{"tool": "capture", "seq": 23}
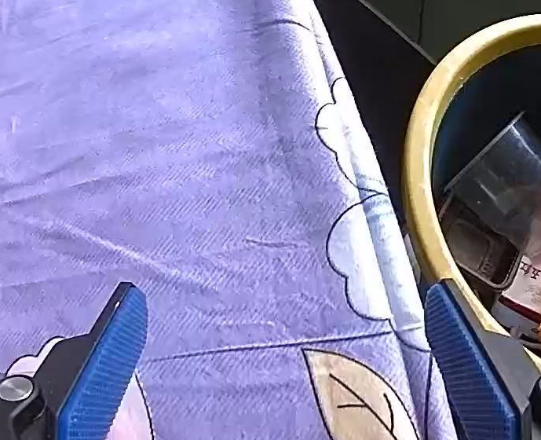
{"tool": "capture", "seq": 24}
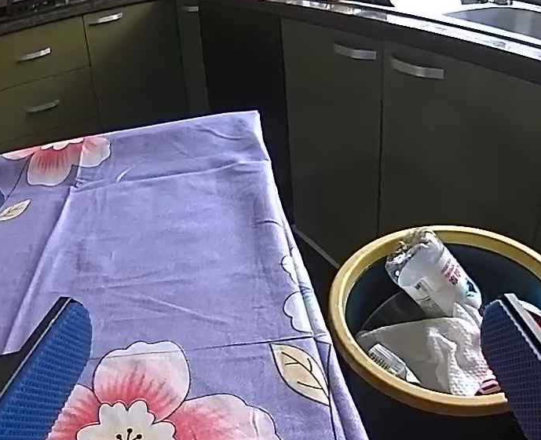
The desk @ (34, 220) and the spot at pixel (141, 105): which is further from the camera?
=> the spot at pixel (141, 105)
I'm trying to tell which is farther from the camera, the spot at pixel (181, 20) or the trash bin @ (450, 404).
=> the spot at pixel (181, 20)
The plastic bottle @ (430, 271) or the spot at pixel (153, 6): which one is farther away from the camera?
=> the spot at pixel (153, 6)
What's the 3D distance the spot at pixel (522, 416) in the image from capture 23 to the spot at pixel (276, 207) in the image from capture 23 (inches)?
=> ~4.8 inches
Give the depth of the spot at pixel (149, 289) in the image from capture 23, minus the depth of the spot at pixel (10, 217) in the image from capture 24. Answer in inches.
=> -12.7 inches
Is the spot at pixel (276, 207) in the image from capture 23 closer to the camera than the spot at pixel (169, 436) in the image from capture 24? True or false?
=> true
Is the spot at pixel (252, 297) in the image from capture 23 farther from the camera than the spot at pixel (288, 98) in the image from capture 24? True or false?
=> false
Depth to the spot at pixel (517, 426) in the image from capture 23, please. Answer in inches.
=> ~2.7 inches
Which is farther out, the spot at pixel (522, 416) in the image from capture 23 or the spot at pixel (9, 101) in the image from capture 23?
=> the spot at pixel (9, 101) in the image from capture 23
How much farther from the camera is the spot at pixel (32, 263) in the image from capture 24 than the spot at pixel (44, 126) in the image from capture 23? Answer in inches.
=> 8.1 inches
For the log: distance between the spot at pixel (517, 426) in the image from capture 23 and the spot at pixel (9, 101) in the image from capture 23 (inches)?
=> ~10.5 inches
